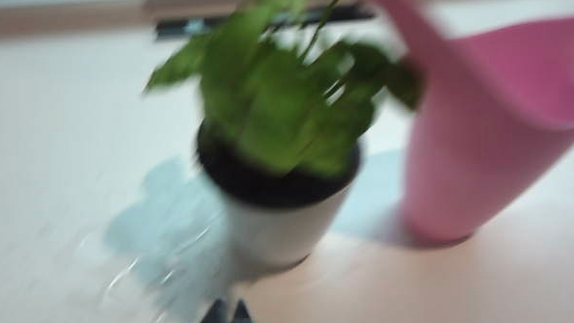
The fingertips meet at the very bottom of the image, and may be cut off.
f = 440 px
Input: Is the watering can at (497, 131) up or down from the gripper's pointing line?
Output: down
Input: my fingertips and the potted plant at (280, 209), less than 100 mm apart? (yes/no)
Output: No.
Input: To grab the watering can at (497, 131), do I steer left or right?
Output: right
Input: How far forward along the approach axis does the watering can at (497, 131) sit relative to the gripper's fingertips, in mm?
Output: 207
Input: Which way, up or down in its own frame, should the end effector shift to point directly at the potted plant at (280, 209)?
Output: down
